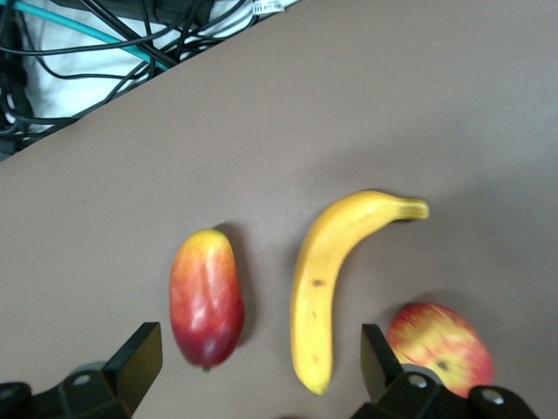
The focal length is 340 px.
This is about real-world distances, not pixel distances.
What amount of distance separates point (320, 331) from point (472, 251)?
0.148 meters

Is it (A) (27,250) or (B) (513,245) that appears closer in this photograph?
(B) (513,245)

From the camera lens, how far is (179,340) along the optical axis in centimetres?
28.4

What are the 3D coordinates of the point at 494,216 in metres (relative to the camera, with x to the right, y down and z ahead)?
(0.181, 0.003, 0.285)

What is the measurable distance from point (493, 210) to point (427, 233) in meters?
0.057

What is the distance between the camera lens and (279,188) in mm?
319

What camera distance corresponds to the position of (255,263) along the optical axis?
324 mm

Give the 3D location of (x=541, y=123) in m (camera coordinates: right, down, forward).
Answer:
(0.215, -0.074, 0.277)

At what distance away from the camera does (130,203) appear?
0.346 meters

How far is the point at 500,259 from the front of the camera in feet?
0.936

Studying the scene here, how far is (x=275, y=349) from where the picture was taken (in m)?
0.322

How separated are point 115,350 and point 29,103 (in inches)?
11.21

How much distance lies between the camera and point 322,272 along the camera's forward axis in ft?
0.896

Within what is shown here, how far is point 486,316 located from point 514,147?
14.6cm

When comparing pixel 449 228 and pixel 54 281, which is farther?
pixel 54 281

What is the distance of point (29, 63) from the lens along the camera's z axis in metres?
0.371

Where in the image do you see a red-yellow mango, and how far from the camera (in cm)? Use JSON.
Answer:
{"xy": [207, 298], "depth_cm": 28.0}

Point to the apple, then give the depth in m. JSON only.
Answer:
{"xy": [440, 350], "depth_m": 0.237}

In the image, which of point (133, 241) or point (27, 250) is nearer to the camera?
point (133, 241)
